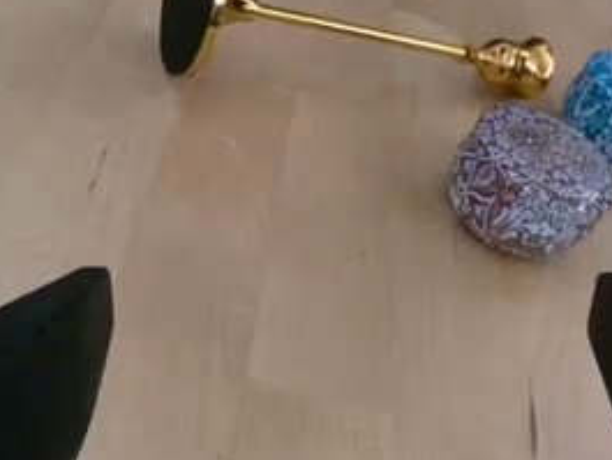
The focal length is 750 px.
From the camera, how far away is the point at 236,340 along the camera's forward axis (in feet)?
0.793

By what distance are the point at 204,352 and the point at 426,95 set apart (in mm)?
203

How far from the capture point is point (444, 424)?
24.8 centimetres

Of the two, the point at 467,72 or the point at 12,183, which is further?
the point at 467,72

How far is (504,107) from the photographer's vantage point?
0.317 m

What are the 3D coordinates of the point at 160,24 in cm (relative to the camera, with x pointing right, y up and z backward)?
(-6.8, 9.7, -34.3)

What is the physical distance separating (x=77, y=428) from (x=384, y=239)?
0.211 m

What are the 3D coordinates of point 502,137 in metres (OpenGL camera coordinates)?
(0.079, 0.038, -0.303)

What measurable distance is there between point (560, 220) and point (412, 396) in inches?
3.80

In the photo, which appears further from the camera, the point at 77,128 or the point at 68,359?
the point at 77,128

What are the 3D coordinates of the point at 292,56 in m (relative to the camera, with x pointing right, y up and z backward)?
(-0.007, 0.085, -0.363)

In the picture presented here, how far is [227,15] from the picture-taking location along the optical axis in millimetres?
294

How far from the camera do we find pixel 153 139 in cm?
29.0

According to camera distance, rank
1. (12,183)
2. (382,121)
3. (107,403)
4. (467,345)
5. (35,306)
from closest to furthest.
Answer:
(35,306)
(107,403)
(12,183)
(467,345)
(382,121)

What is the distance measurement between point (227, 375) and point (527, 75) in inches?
9.48

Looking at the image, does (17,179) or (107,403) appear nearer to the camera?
(107,403)

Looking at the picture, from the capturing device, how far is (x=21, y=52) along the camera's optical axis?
298 millimetres

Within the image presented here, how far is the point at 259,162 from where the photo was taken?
0.303 m

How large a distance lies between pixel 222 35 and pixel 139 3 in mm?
43

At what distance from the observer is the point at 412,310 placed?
27.8 cm

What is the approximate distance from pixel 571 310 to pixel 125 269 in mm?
178

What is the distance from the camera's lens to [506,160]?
0.974ft

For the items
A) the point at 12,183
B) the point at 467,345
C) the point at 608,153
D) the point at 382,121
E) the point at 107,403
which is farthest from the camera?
the point at 608,153
